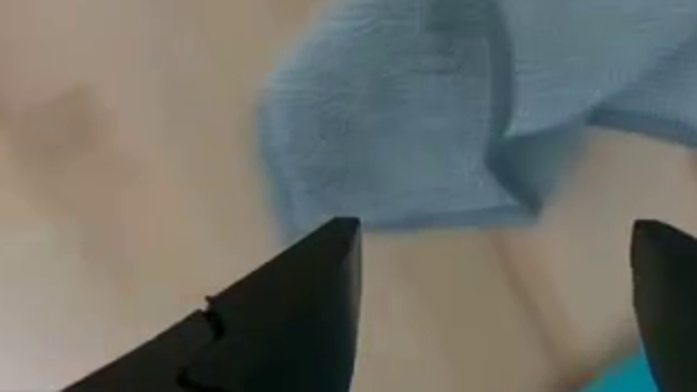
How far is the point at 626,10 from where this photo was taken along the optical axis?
15.3 cm

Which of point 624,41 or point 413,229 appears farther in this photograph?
point 413,229

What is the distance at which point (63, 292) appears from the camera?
22.4cm

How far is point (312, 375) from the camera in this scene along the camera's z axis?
8.2cm

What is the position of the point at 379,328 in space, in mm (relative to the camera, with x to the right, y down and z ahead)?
(10, 37, 212)

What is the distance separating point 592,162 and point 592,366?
6.1 cm

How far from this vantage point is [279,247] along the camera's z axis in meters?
0.208

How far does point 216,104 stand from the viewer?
0.196m

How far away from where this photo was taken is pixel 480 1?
167 mm

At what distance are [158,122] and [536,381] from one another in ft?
0.422

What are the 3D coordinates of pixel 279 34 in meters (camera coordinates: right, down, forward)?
(-0.017, -0.041, 0.186)

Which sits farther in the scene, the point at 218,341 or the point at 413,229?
the point at 413,229

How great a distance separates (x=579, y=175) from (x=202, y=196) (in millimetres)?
102

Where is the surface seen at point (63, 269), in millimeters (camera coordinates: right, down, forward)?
(-81, 20, 221)

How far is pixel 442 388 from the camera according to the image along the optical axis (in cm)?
21.6

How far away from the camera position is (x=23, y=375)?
23.7 cm

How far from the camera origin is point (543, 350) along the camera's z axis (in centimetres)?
20.6

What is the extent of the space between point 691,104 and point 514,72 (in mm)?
56

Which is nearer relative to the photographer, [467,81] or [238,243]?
[467,81]

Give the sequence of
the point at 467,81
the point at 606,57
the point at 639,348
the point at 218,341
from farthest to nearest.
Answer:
the point at 639,348 > the point at 467,81 > the point at 606,57 > the point at 218,341

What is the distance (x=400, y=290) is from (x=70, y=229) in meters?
0.094

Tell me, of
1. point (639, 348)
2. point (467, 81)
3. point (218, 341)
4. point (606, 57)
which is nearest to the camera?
point (218, 341)

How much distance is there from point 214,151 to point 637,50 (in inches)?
4.42
